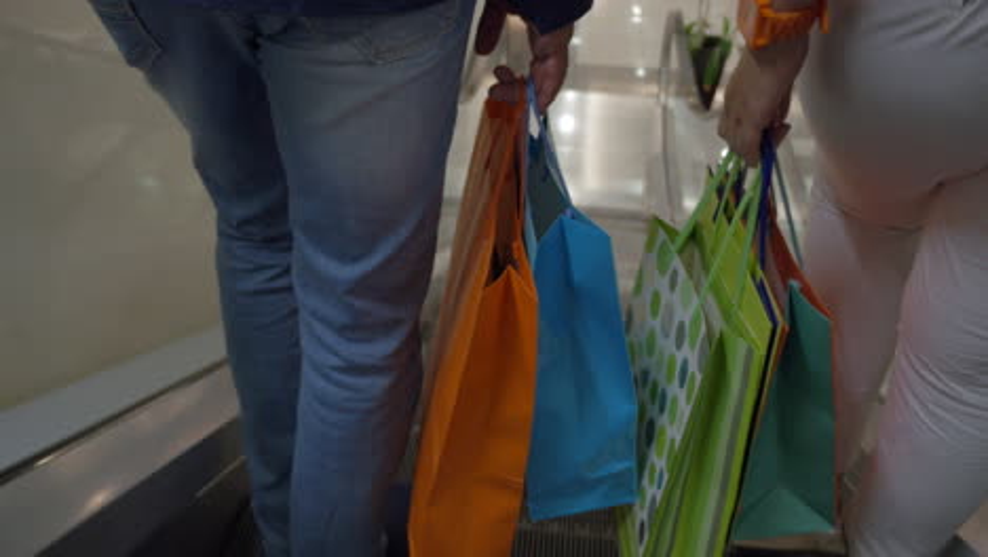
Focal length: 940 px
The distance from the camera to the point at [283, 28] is 823 mm.
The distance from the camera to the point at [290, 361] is 1122 mm.
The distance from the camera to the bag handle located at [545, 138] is 1113 mm.
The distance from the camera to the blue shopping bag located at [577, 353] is 1078 mm.
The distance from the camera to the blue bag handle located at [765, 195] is 999 mm.
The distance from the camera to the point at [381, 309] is 957 mm.
